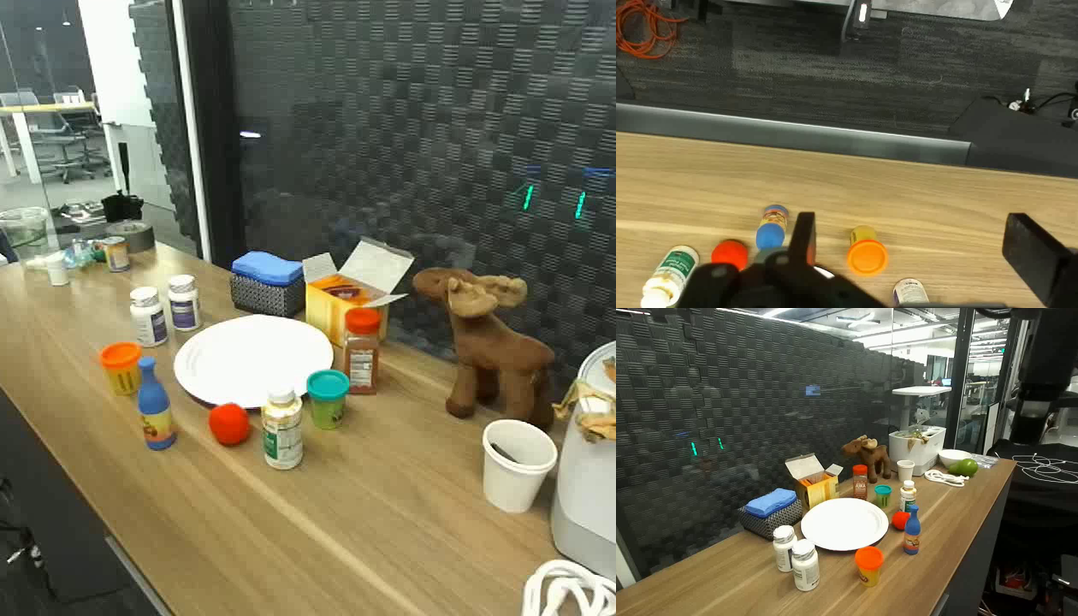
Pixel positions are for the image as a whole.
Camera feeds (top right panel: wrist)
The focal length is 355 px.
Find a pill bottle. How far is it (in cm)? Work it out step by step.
Pixel: (910, 291)
Edge pixels: (893, 293), (924, 289)
Size in pixels = √((924 − 893)² + (293 − 289)²) = 31 px
Actual size ≈ 4.7 cm
Distance from the camera = focal length × actual size ÷ size in pixels = 355 × 4.7 ÷ 31 = 53.8 cm
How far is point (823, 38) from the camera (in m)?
1.306
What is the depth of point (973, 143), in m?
1.183
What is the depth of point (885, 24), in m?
1.309
